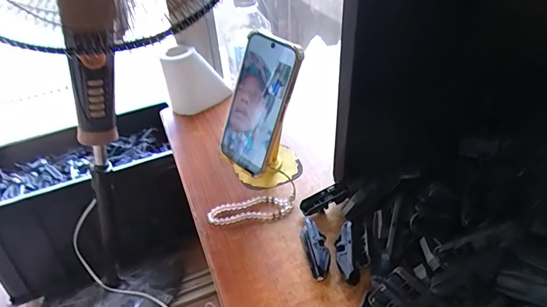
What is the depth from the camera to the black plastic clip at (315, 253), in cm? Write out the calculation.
Opposite edges: (305, 217), (325, 277)
Real size across the line of sight ≈ 6.9 cm
Apparent size = √((325 − 305)² + (277 − 217)²) = 63 px
Focal length ≈ 380 px
Distance = focal length × real size / apparent size = 380 × 6.9 / 63 = 41.6 cm
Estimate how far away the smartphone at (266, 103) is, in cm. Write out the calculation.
Opposite edges: (279, 37), (240, 167)
Real size across the line of sight ≈ 16.5 cm
Apparent size = √((279 − 240)² + (167 − 37)²) = 136 px
Distance = focal length × real size / apparent size = 380 × 16.5 / 136 = 46.1 cm
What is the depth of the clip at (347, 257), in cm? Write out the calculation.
Opposite edges: (344, 222), (354, 285)
Real size across the line of sight ≈ 6.9 cm
Apparent size = √((354 − 344)² + (285 − 222)²) = 64 px
Distance = focal length × real size / apparent size = 380 × 6.9 / 64 = 41.0 cm
